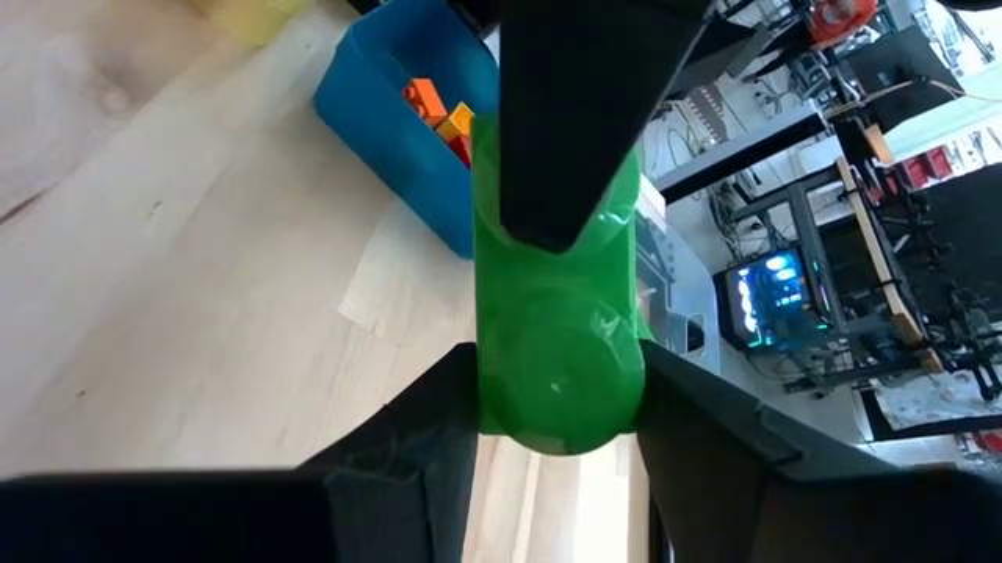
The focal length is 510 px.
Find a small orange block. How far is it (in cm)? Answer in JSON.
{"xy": [418, 85], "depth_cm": 37.9}
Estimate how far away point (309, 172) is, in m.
0.330
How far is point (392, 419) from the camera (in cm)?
7.1
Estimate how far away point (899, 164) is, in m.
3.560
